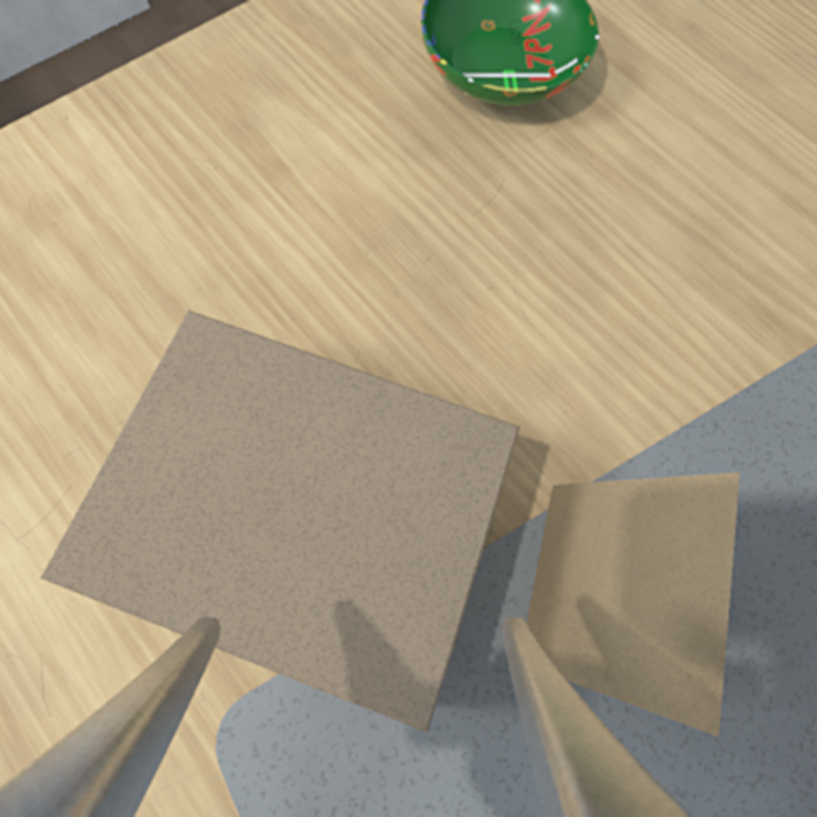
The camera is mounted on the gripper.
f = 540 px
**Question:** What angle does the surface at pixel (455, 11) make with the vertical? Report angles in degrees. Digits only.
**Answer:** 46

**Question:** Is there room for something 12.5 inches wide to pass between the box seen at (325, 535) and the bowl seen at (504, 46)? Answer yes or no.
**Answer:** no

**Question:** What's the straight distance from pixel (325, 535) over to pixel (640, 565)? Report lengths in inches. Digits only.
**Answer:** 3.6

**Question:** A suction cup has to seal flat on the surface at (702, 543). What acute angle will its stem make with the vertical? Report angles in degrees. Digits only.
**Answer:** 65

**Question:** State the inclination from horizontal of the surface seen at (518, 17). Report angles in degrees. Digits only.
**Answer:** 35

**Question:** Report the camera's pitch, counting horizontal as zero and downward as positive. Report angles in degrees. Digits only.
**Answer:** 71

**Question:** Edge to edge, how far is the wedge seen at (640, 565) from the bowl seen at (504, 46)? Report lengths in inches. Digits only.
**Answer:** 6.7

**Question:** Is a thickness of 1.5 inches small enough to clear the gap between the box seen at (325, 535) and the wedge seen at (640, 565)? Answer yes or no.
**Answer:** no

